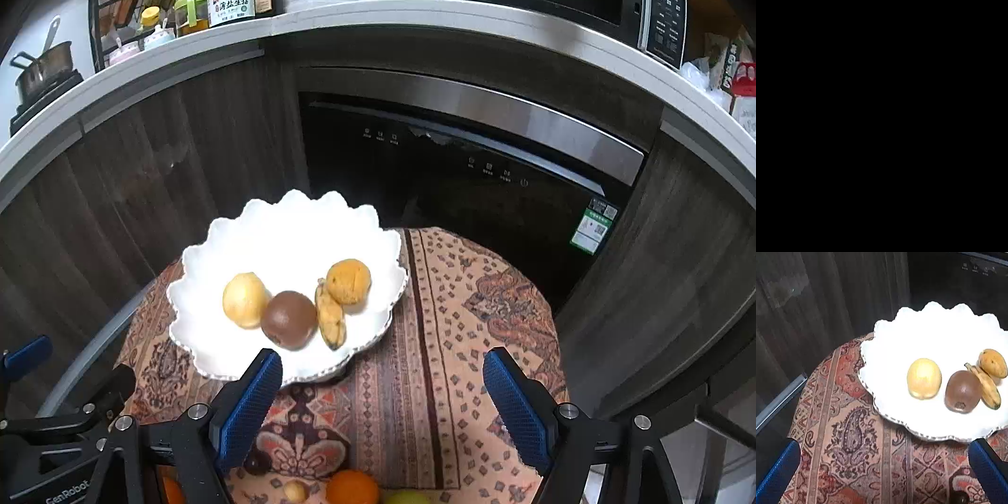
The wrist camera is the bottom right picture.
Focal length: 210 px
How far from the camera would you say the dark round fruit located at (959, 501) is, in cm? Its depth is about 22.2 centimeters.
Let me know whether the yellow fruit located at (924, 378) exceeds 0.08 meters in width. No
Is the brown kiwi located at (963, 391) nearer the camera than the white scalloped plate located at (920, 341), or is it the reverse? That would be the brown kiwi.
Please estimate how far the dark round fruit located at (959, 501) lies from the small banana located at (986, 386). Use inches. That's roughly 6.9 inches.
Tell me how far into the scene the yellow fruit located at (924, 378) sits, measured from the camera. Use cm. It's about 29.2 centimeters away.
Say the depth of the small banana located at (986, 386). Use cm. Approximately 29.1 centimeters.
